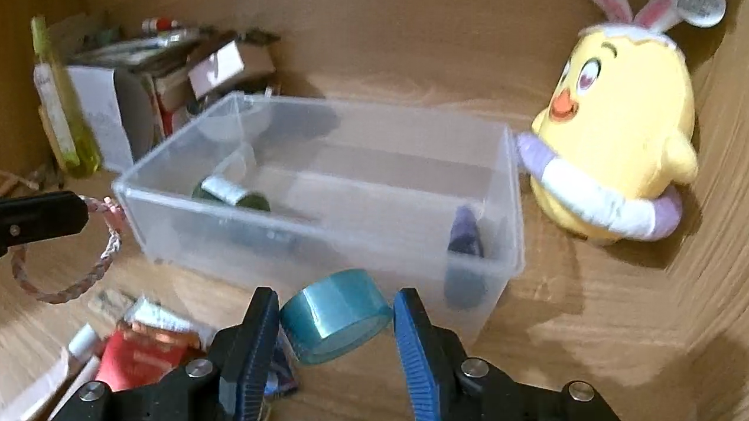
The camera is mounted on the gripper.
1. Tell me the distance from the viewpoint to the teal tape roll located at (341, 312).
approx. 0.111 metres
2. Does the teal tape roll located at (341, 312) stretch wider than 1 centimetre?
yes
